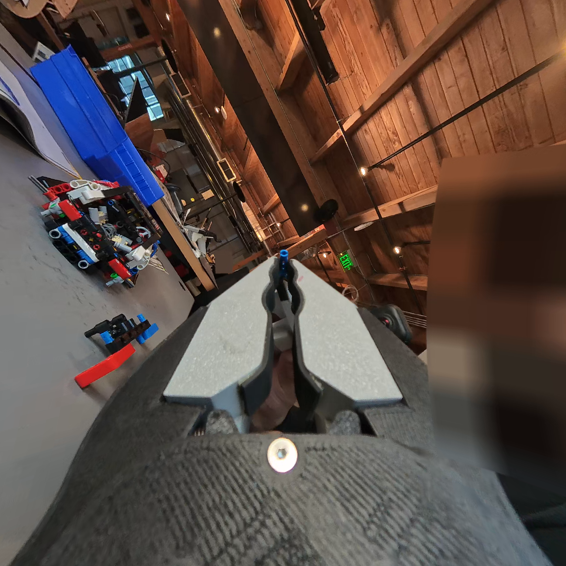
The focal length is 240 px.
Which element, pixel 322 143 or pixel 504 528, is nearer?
pixel 504 528

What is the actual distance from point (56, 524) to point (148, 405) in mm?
23

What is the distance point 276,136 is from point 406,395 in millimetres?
4861

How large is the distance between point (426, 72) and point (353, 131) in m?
1.212

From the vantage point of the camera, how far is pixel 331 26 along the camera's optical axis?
295.9 cm

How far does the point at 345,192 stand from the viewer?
4357 millimetres

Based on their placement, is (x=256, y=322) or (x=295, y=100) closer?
(x=256, y=322)

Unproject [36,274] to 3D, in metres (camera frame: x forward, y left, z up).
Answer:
(0.175, 0.174, 0.006)

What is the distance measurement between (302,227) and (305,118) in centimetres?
183.0

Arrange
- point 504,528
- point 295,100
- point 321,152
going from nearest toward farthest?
point 504,528
point 321,152
point 295,100

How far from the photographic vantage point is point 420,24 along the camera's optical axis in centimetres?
221.9

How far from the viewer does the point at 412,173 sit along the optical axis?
306.1 centimetres

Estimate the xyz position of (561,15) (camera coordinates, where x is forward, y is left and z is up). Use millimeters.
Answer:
(1551, -1778, 1706)

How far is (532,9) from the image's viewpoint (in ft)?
5.353

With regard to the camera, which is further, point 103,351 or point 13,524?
point 103,351

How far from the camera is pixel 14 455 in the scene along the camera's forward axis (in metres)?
0.099

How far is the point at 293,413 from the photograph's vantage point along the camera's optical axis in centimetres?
28.6

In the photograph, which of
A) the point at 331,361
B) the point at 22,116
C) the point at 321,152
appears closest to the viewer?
the point at 331,361

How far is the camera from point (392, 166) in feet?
10.661

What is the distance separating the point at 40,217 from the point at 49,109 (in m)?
0.474

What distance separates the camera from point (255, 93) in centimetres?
406.4

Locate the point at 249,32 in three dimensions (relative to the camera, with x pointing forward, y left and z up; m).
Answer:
(3.927, 0.515, 3.996)

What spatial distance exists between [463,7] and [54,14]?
18.739 ft
